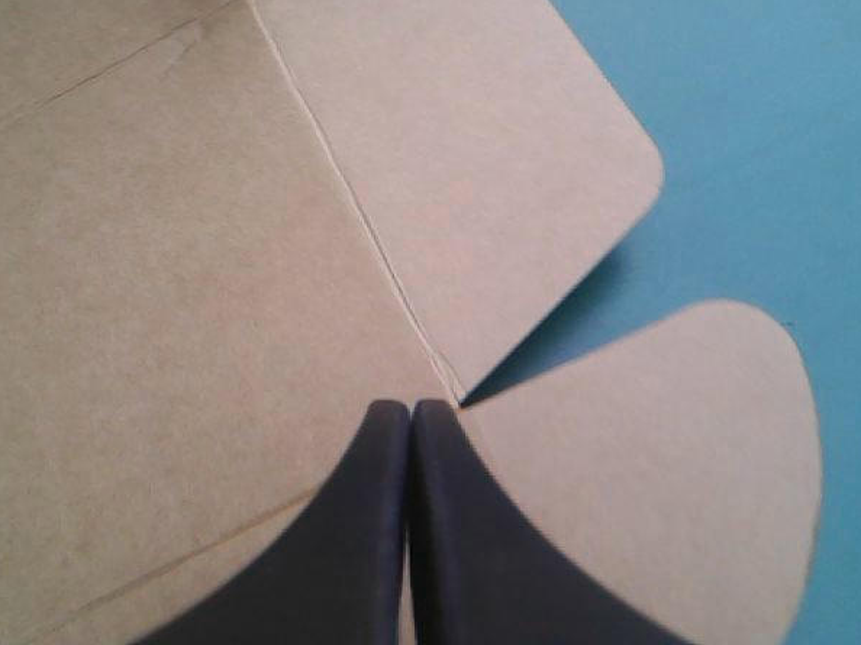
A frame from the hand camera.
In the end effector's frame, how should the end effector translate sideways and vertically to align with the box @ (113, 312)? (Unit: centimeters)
10.1 cm to the left; 3.0 cm down

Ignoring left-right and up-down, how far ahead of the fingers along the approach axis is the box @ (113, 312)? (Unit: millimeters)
Approximately 122 mm

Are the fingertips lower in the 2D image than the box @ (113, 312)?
Yes

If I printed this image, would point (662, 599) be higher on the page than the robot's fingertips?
No

